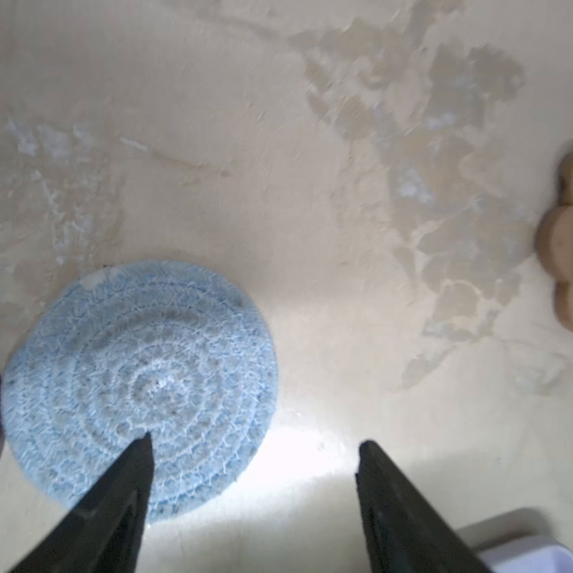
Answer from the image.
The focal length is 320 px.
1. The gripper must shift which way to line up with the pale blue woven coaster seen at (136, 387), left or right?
Left
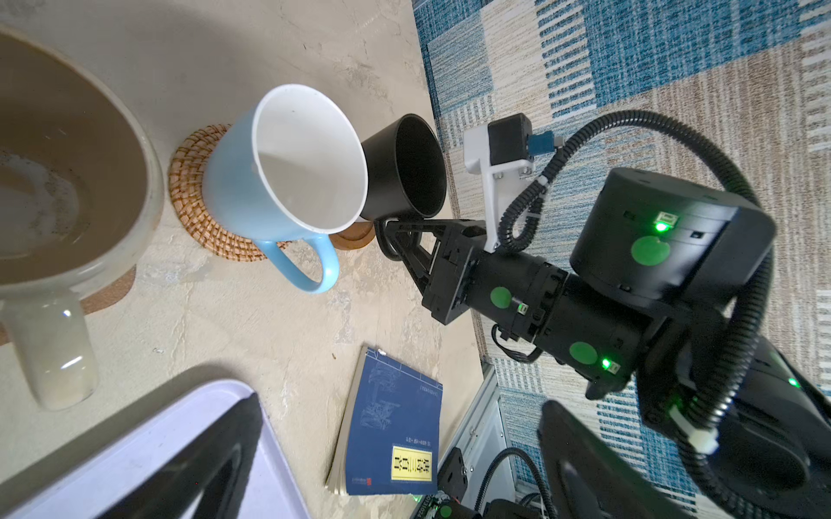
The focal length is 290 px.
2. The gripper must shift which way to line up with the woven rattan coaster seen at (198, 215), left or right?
Left
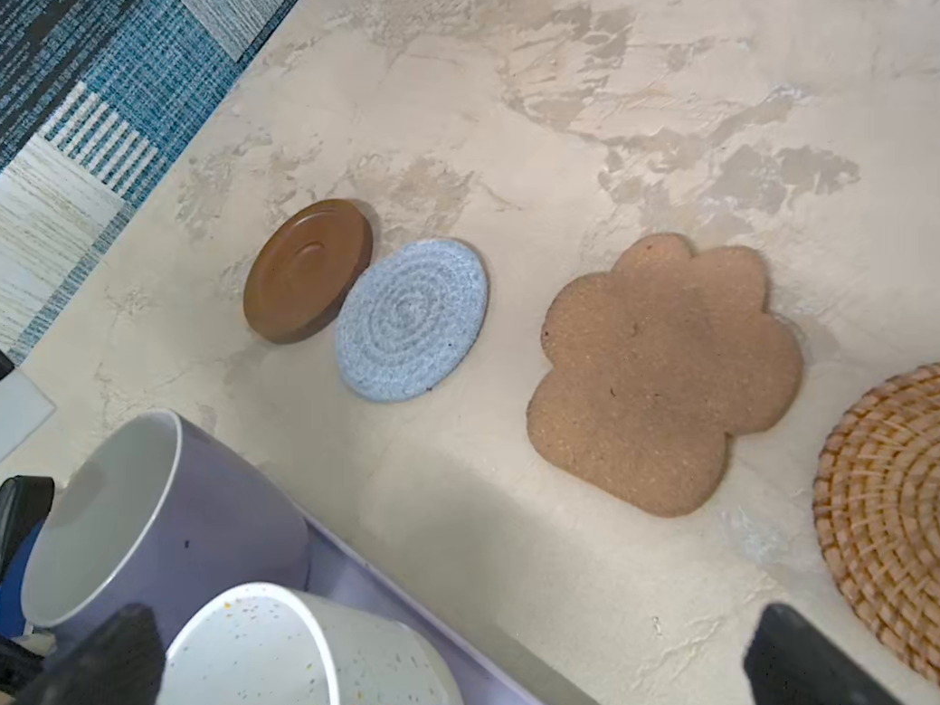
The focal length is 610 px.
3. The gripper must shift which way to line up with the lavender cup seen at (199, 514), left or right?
Left
